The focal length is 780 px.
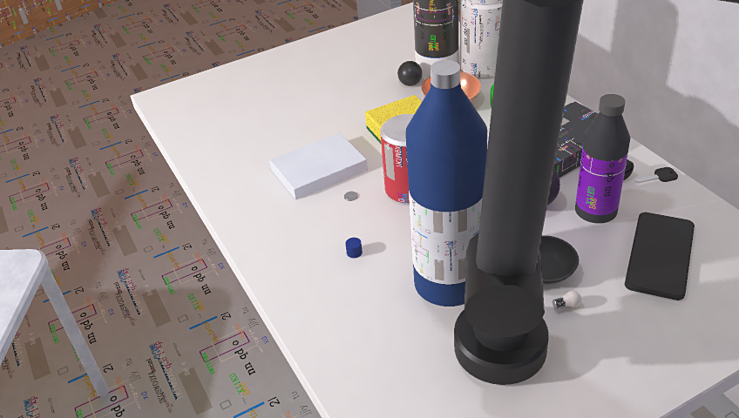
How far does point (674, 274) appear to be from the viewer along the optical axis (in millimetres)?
956

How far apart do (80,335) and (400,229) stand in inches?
39.52

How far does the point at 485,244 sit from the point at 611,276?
0.281 m

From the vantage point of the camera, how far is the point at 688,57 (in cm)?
147.1

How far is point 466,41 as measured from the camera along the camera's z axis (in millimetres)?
1308

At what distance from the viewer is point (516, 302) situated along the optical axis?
783 mm

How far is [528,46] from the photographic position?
610mm

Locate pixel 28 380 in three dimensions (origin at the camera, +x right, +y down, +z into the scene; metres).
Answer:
(-0.849, 0.428, 1.934)

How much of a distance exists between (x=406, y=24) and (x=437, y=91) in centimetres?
76.1

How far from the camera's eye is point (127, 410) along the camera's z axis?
1.843 meters

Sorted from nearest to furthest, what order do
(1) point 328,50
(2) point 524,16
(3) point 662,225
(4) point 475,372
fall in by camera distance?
(2) point 524,16 → (4) point 475,372 → (3) point 662,225 → (1) point 328,50

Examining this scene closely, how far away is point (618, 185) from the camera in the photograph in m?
1.012

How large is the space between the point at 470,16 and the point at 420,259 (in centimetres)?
52.1

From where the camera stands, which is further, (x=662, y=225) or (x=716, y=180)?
(x=716, y=180)

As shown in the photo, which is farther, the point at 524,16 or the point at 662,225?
the point at 662,225

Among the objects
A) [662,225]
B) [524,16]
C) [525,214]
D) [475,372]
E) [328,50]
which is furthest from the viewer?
[328,50]

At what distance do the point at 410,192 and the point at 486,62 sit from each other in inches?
20.27

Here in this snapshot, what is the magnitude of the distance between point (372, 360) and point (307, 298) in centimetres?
13.3

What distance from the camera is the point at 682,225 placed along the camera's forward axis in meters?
1.020

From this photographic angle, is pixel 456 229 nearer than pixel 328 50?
Yes

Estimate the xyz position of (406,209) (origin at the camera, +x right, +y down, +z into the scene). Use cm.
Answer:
(5.2, 0.1, 110.0)

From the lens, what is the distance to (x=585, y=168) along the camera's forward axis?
1.007 m

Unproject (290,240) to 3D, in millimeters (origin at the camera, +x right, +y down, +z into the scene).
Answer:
(-108, 44, 1069)
